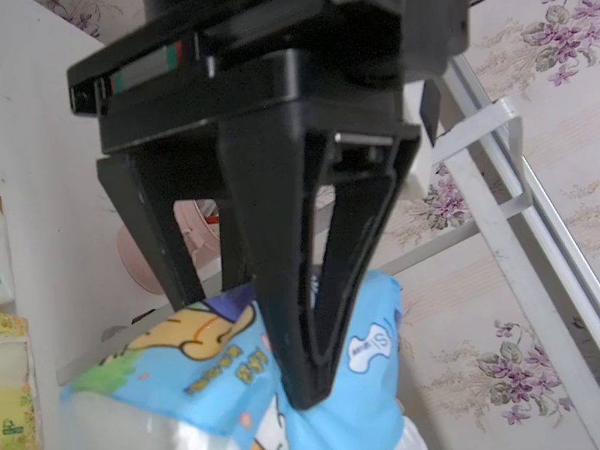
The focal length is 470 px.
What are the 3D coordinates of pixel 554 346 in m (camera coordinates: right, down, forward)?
(0.108, 0.052, 0.238)

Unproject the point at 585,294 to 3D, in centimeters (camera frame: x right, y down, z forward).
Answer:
(30.0, 7.8, 60.2)

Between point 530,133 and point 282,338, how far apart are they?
63.0 cm

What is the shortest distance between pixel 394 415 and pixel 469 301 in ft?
1.825

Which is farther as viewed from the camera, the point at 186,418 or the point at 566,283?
the point at 566,283

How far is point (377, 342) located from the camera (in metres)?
0.163

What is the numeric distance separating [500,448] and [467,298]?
0.584ft

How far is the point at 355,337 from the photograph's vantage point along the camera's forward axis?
15.7cm

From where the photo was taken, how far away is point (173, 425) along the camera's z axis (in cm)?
9.0

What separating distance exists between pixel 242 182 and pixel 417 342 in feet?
2.016

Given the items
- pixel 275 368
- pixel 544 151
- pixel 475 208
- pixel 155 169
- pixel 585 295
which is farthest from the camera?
pixel 544 151

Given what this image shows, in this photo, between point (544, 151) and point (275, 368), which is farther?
point (544, 151)

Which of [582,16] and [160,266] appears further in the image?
[582,16]

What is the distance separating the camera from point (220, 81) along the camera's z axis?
121 mm

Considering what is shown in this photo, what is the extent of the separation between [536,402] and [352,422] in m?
0.580

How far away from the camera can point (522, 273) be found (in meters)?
0.249

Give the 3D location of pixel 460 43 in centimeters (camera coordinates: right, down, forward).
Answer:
(4.1, -4.5, 15.1)

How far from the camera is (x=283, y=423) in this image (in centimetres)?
11.8

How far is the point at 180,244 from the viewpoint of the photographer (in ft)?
0.502

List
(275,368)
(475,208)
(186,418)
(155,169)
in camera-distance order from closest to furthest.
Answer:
(186,418) → (275,368) → (155,169) → (475,208)

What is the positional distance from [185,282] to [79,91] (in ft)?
0.228

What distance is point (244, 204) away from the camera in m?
0.122

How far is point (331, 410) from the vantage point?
0.135 m
